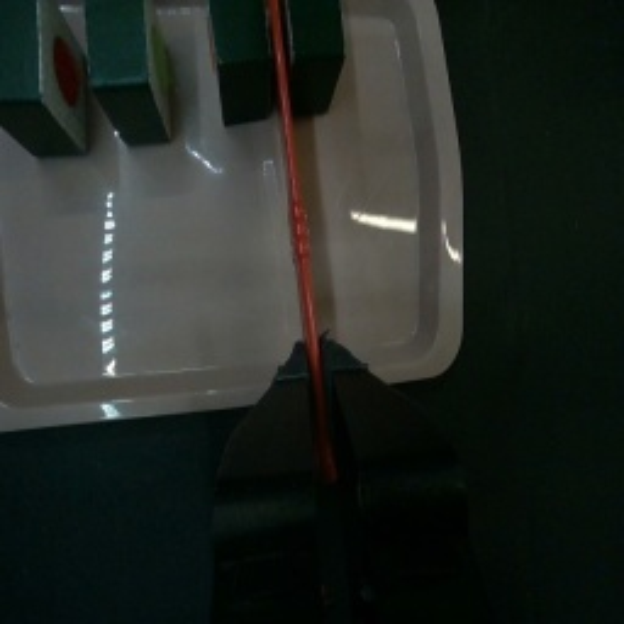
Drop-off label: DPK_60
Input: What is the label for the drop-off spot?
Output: DPK_60
Input: Checking: how far is the point at (435, 225) from my camera right now in centimetres? Digits only.
Output: 16.1
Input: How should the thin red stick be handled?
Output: Grip it gently and move it slowly so it doesn't bend or knock into anything nearby.
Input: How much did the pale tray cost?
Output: I can't tell its price from the photo.
Input: Is it the point at (28, 37) or the point at (466, 110) that's farther from the camera?
Output: point at (466, 110)
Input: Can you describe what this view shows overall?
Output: A dark gripper is holding a thin red stick that extends over a pale, shallow tray. Several dark green box-shaped objects stand in the tray near the top of the view. The surroundings are dark, and bright reflections show on the tray.
